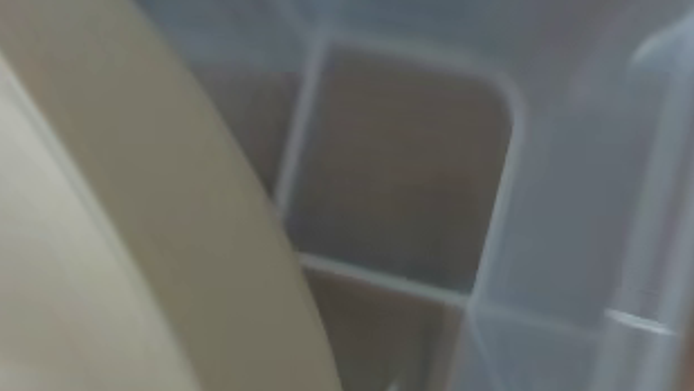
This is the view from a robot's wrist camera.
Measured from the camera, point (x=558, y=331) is 23.0 cm away.
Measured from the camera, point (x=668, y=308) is 22.6 cm away.
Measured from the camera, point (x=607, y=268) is 22.9 cm away.
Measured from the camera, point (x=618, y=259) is 22.8 cm away.
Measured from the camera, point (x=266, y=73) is 24.1 cm away.
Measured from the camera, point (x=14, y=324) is 11.8 cm away.
